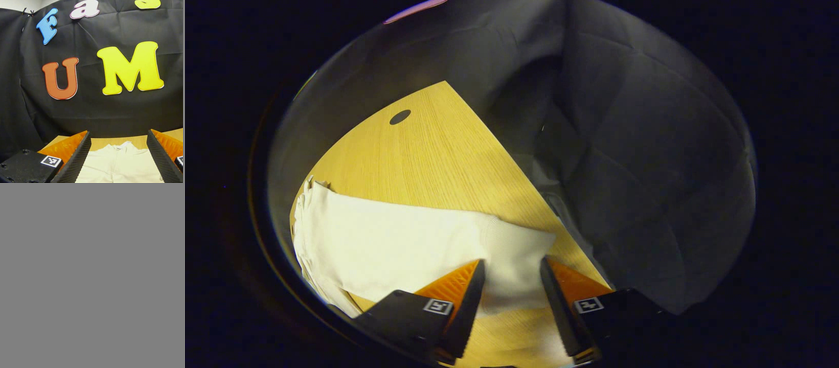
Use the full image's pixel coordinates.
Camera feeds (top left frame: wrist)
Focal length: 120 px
(1) Work out how far pixel (175, 136) is from the camera's viewpoint.
A: 491mm
B: 971mm
C: 248mm
Solution: A
(2) Tell me if pixel (63, 64) is farther away than pixel (119, 37).
A: No
B: Yes
Solution: B
(3) Pixel (143, 4) and pixel (61, 13): which one is nearer to the camera?
A: pixel (143, 4)
B: pixel (61, 13)
Solution: A
(4) Report the depth value at pixel (146, 36).
A: 346mm
B: 498mm
Solution: B
(5) What depth does the camera see pixel (151, 25) at?
A: 154mm
B: 272mm
C: 481mm
D: 87mm
Solution: C
(6) Roughly how far is pixel (175, 136) from pixel (146, 36) in the actual scene?
A: 409mm
B: 671mm
Solution: B
